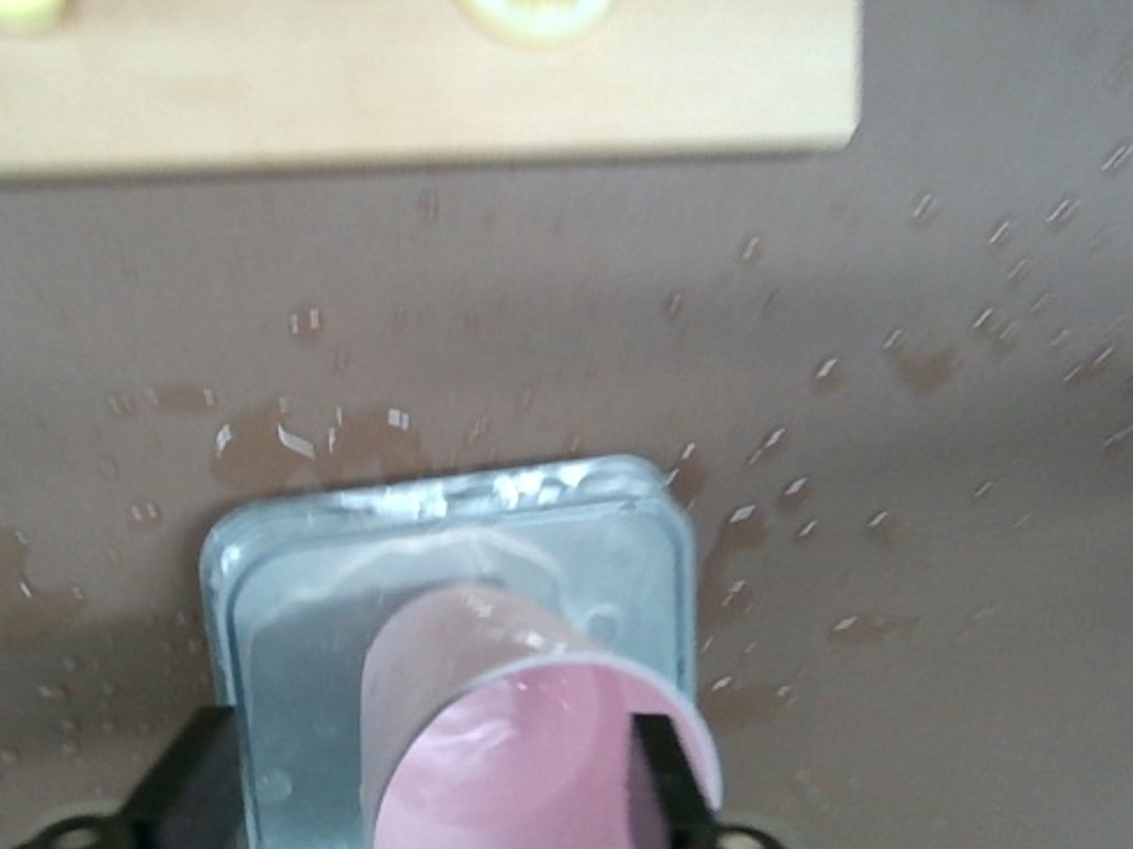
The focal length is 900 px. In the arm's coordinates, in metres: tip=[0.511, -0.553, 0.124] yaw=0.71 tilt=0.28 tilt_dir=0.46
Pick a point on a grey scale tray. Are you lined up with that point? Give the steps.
Grey scale tray: pixel (437, 571)
Going straight down, the gripper lands at: (407, 717)
Error right in the picture ~ 0.021 m
Error up in the picture ~ 0.011 m
Picture right, in the arm's axes = (cos(yaw), sin(yaw)) = (cos(0.71), sin(0.71)) = (0.758, 0.652)
Picture up, in the arm's axes = (-sin(yaw), cos(yaw)) = (-0.652, 0.758)
Move = error right * picture right + error up * picture up = 0.021 * (0.758, 0.652) + 0.011 * (-0.652, 0.758) = (0.009, 0.022) m
Goal = tip + move = (0.511, -0.553) + (0.009, 0.022) = (0.520, -0.531) m
Distance to move = sqrt(0.009**2 + 0.022**2) = 0.024 m
Lined up (within 0.02 m)? 0.024 >= 0.02, so no
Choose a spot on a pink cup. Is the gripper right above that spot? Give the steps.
Pink cup: pixel (516, 806)
Going straight down, the gripper lands at: (407, 717)
Error right in the picture ~ 0.036 m
Error up in the picture ~ -0.049 m
Picture right, in the arm's axes = (cos(yaw), sin(yaw)) = (cos(0.71), sin(0.71)) = (0.758, 0.652)
Picture up, in the arm's axes = (-sin(yaw), cos(yaw)) = (-0.652, 0.758)
Move = error right * picture right + error up * picture up = 0.036 * (0.758, 0.652) + (-0.049) * (-0.652, 0.758) = (0.059, -0.014) m
Goal = tip + move = (0.511, -0.553) + (0.059, -0.014) = (0.570, -0.567) m
Distance to move = sqrt(0.059**2 + (-0.014)**2) = 0.061 m
Lined up (within 0.02 m)? 0.061 >= 0.02, so no
